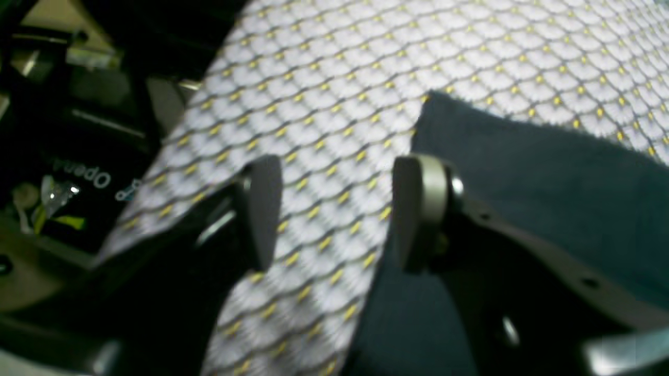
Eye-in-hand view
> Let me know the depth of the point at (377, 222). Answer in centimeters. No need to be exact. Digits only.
24
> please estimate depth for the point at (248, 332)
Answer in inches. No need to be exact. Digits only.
8
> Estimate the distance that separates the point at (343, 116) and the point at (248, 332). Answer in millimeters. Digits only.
200
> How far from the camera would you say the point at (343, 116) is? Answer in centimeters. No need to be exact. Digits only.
27
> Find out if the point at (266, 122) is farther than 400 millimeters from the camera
nope
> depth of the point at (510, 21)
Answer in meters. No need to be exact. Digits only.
0.30
